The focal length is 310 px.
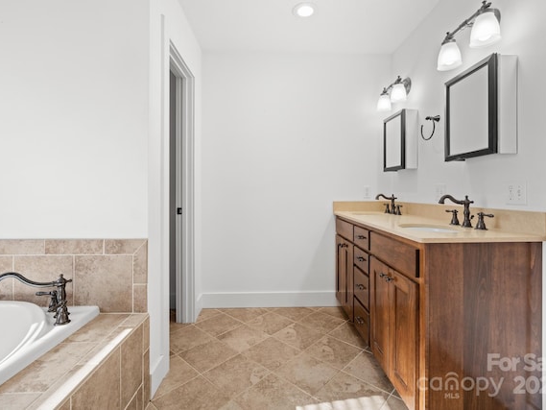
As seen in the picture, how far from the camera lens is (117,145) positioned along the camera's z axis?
157cm

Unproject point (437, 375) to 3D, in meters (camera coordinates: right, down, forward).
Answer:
(0.68, 0.71, 1.27)

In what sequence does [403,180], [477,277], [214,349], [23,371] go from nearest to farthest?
[23,371] → [477,277] → [214,349] → [403,180]

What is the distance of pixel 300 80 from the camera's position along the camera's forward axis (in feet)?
9.56

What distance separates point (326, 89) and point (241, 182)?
120 centimetres

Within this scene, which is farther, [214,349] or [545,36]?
[214,349]

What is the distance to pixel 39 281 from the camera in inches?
60.6

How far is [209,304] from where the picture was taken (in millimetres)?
2888

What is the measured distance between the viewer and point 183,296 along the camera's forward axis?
2545 mm

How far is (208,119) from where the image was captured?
288cm

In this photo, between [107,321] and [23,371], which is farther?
[107,321]

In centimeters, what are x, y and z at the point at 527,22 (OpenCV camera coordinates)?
(118, -84, 140)

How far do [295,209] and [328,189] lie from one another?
1.23 ft

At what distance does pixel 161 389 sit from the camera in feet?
5.53

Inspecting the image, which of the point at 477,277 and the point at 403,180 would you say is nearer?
the point at 477,277

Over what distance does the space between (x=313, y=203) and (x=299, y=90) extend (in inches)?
42.2

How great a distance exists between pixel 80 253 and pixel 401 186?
2409 mm

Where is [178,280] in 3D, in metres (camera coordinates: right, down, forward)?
(-0.78, 0.63, 2.56)

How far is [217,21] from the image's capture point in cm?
240

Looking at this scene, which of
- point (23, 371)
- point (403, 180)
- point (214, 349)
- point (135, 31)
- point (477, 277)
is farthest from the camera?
point (403, 180)

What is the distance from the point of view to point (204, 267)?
2911 millimetres

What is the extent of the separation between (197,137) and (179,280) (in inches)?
47.8

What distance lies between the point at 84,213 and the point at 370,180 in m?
2.35
